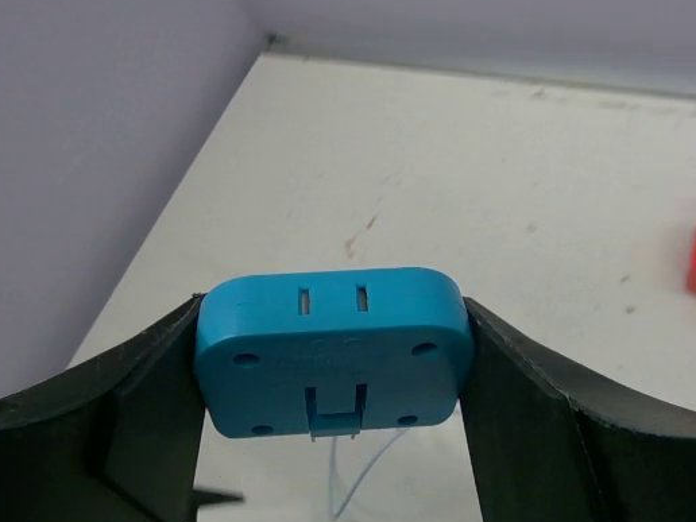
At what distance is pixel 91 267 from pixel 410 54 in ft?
1.630

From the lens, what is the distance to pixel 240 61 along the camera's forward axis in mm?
790

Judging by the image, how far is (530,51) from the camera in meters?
0.564

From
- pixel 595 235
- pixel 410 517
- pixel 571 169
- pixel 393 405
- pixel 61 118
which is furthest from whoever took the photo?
pixel 61 118

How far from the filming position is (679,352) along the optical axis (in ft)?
1.306

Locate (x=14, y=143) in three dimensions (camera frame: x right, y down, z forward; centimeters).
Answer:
(-37.1, -13.1, 57.5)

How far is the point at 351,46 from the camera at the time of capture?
70.2cm

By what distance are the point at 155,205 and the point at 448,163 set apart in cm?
42.3

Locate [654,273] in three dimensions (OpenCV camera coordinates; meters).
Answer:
(0.247, 0.010, 0.427)

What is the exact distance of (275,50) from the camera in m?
0.769

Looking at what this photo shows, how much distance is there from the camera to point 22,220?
60.7cm

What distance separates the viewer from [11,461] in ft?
0.182

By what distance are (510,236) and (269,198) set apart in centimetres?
29.2

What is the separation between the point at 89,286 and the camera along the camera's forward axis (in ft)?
2.300

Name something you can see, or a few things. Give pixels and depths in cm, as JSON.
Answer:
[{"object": "blue plug", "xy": [329, 354], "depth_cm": 12.0}]

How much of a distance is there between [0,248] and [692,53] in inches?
29.22

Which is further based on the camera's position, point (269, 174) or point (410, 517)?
point (269, 174)

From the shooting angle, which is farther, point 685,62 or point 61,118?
point 61,118
